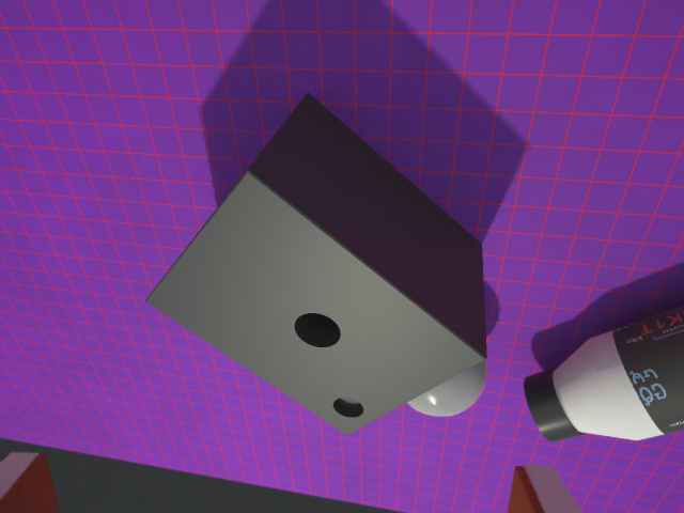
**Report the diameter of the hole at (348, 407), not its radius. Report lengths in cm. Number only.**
1.2

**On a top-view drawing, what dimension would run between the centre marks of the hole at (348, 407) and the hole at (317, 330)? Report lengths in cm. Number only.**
4.0

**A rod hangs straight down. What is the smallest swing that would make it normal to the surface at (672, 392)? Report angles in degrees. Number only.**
30

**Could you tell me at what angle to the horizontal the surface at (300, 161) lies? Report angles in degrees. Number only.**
90

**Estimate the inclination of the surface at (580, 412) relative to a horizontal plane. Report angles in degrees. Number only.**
37

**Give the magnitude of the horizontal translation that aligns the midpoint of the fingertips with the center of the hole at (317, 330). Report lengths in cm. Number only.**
3.6

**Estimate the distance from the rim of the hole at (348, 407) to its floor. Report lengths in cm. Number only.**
0.5

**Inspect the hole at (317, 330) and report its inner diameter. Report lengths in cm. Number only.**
1.6

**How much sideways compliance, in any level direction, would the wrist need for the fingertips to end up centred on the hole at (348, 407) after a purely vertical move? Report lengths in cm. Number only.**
7.2

